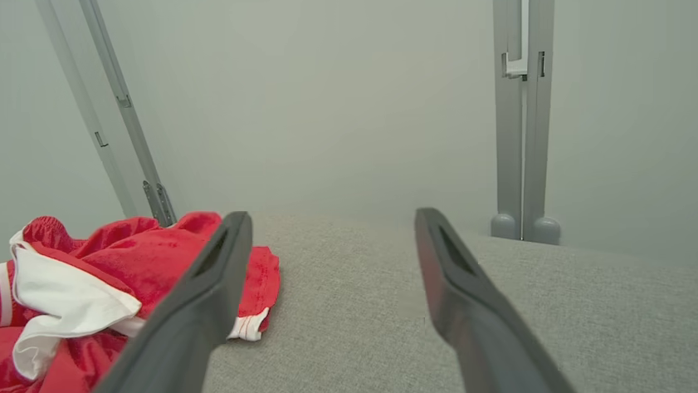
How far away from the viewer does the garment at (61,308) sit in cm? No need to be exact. 30
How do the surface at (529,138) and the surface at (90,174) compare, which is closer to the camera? surface at (529,138)
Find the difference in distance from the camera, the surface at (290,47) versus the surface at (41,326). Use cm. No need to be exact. 51
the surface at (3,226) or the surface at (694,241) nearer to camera surface at (694,241)
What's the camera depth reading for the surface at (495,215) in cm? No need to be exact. 73
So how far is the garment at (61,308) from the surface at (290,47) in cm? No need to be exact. 63
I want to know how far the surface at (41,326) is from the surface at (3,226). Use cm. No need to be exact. 65
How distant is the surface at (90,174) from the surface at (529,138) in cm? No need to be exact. 89
